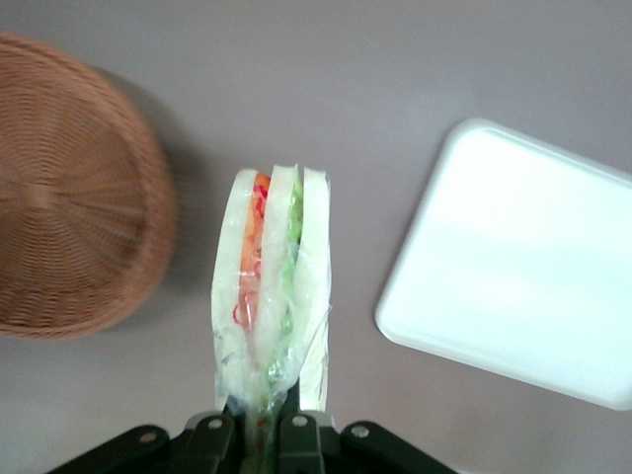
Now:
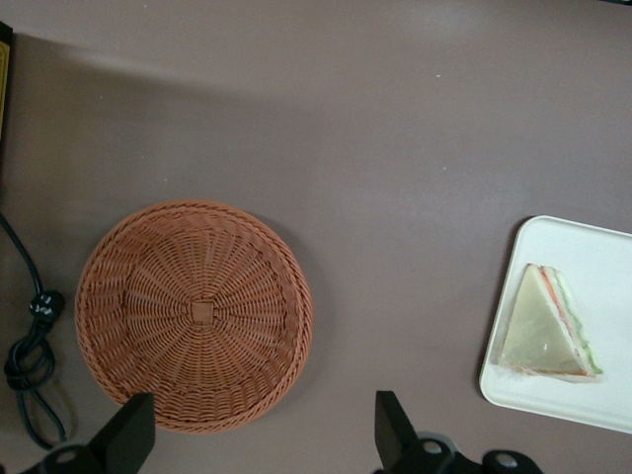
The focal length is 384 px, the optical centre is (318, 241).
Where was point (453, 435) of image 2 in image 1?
[342, 366]
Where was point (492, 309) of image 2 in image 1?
[405, 233]
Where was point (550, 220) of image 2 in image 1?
[493, 131]
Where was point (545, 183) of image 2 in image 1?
[497, 81]
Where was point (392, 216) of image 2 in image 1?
[296, 100]
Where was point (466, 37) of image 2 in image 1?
out of view
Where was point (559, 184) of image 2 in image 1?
[514, 84]
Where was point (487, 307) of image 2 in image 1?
[399, 230]
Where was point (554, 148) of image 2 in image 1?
[518, 33]
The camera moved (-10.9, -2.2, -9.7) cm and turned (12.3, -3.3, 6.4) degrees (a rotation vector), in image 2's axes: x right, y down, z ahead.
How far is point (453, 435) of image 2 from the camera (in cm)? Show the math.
Match in image 1: (342, 366)
Lens distortion: small
Without the rotation = (342, 366) rotated by (-12.3, 3.3, -6.4) degrees = (388, 461)
Parallax in x = 388 − 453 = -65 px
Pixels from centre = 388 − 318 = 70 px
Depth = (focal length × move right − pixels from centre × move ahead) ÷ parallax = (384 × (-10.9) − 70 × (-9.7)) ÷ (-65) = (-4185.6 − (-679)) ÷ (-65) = -3506.6 ÷ (-65) = 53.9 cm
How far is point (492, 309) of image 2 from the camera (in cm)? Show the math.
Match in image 1: (405, 233)
Lens distortion: small
Without the rotation = (405, 233) rotated by (-12.3, 3.3, -6.4) degrees = (433, 305)
Parallax in x = 433 − 492 = -59 px
Pixels from centre = 433 − 318 = 115 px
Depth = (focal length × move right − pixels from centre × move ahead) ÷ parallax = (384 × (-10.9) − 115 × (-9.7)) ÷ (-59) = (-4185.6 − (-1115.5)) ÷ (-59) = -3070.1 ÷ (-59) = 52.0 cm
